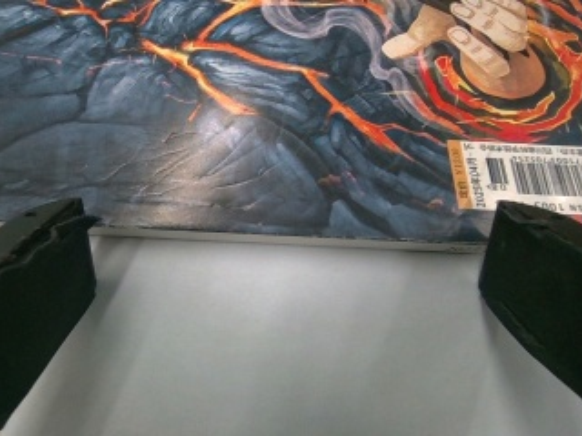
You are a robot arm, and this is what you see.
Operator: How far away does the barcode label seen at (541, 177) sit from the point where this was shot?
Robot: Around 0.108 m.
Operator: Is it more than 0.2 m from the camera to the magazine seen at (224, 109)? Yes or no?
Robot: No.
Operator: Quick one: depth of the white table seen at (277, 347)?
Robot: Around 0.102 m.
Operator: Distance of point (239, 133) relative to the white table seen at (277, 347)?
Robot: Around 0.058 m.
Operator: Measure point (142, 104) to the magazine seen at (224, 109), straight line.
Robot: Around 0.024 m.
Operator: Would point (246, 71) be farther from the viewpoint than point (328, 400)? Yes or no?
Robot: Yes.
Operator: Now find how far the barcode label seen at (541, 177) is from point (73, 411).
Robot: Around 0.133 m.
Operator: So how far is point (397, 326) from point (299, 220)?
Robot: Around 0.039 m.
